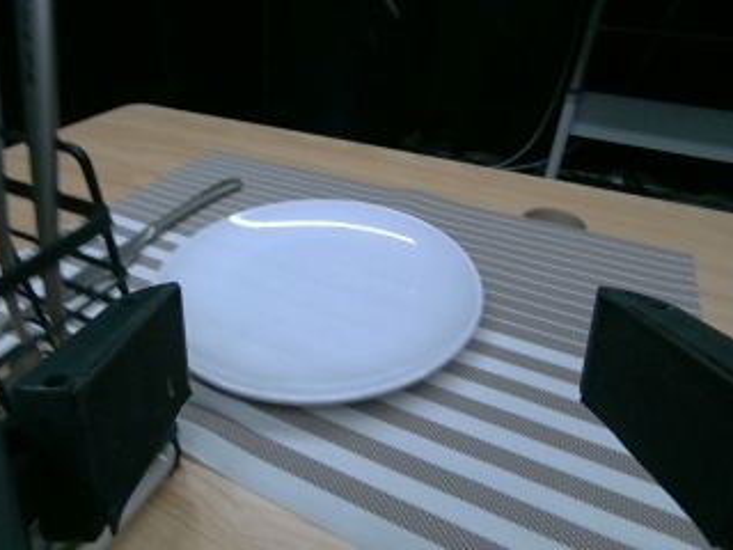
Query: Is the spot at pixel (269, 120) at less than 1000 mm from the camera? (yes/no)
Result: No
Query: Does the spot at pixel (376, 92) or the spot at pixel (569, 411) sit farther from the camera?
Result: The spot at pixel (376, 92)
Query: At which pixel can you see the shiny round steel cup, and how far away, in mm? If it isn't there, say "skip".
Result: skip
Query: Does this frame include the white plate? (yes/no)
Result: Yes
